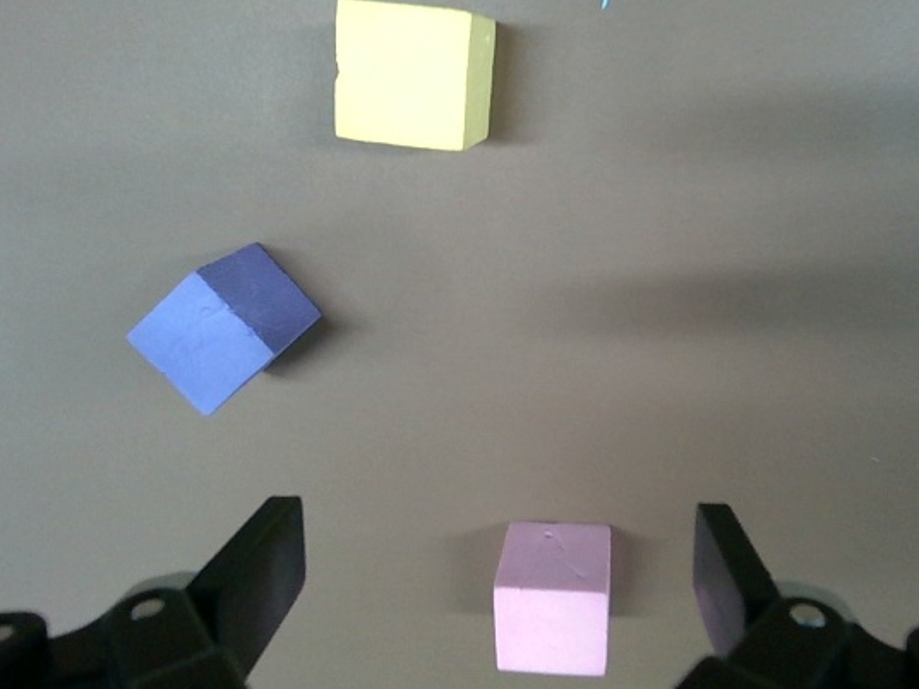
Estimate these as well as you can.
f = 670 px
Tell me how to nudge the arm so it's aiming right at the pink block. In cm, please. The offset is 1.7 centimetres to the right and 12.0 centimetres down.
What movement along the gripper's own three axes takes its tips to the cube near (412, 84) (cm)? To get to the cube near (412, 84): 4.6 centimetres to the left, 13.8 centimetres up and 13.7 centimetres forward.
How far forward along the gripper's pointing direction does the pink block sit relative to the gripper's fingertips (cm)? Approximately 21.3 centimetres.
